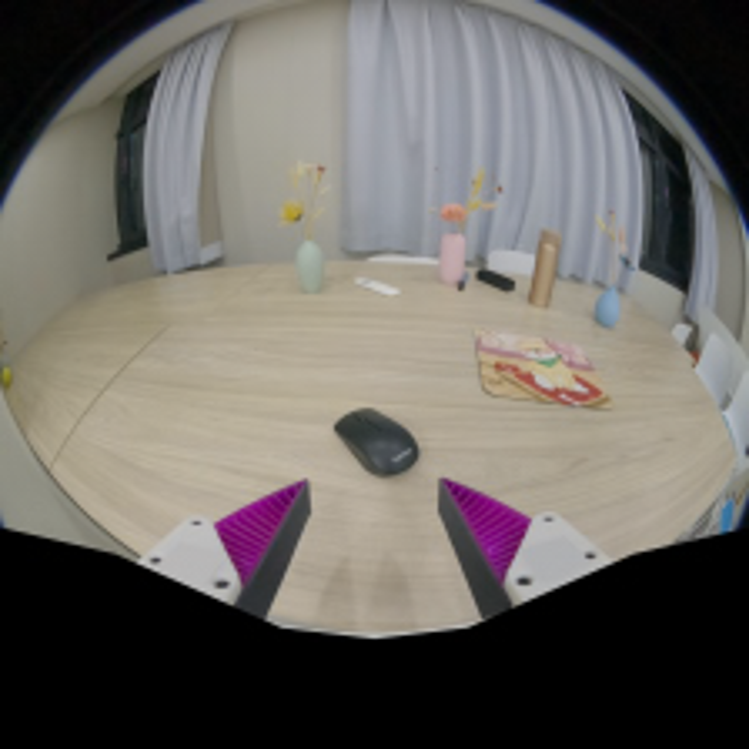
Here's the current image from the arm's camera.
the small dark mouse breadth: 5.5 cm
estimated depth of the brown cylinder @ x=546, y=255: 61.1 cm
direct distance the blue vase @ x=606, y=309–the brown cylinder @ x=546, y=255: 23.4 cm
